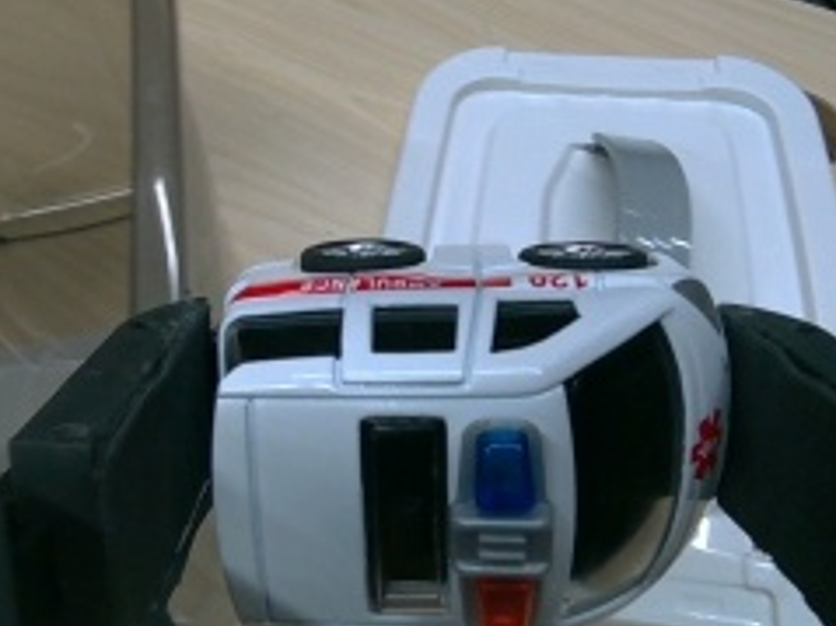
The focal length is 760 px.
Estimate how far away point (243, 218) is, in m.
0.319
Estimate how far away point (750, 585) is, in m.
0.216
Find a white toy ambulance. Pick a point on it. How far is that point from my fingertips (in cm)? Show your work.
Where the fingertips would meet: pixel (454, 344), depth ≈ 11.2 cm
White toy ambulance: pixel (473, 393), depth ≈ 7.4 cm
Forward = object depth − fingertip depth = 7.4 − 11.2 = -3.8 cm
Right of the fingertips ≈ -0.1 cm
Down from the fingertips ≈ 0.3 cm
Distance = √(forward² + right² + down²) = √((-3.8)² + (-0.1)² + 0.3²) = 3.8 cm
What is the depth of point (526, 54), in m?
0.346
